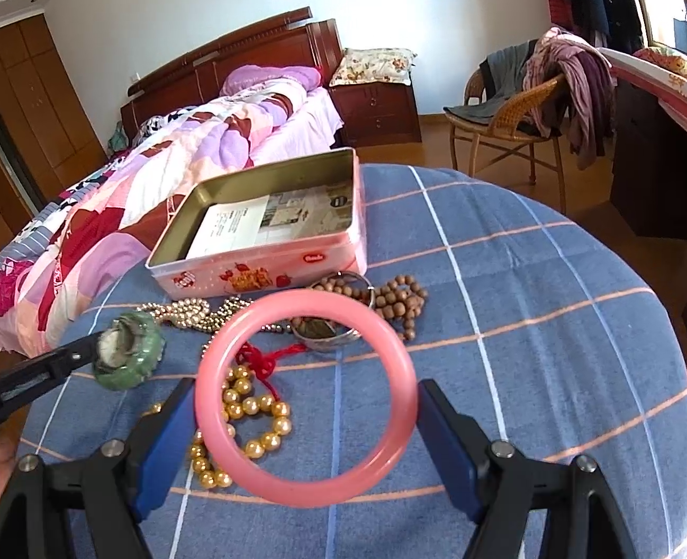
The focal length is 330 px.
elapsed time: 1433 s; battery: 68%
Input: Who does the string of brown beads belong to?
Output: I can't tell from the photo who owns the brown beads.
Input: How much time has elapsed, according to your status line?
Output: The elapsed time is 1433 seconds.
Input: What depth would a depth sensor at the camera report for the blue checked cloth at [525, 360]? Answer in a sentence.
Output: The depth of the blue checked cloth at [525, 360] is 17.2 cm.
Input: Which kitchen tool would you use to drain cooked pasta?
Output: A colander.
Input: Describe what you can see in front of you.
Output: I see a pink ring held between two gripper jaws above a round table with beads and an open tin, in a bedroom with a bed and a wicker chair.
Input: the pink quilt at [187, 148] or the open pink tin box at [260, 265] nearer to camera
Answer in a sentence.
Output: Comparing the pink quilt at [187, 148] with the open pink tin box at [260, 265], the nearer to the camera is the open pink tin box.
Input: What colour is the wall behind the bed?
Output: White.
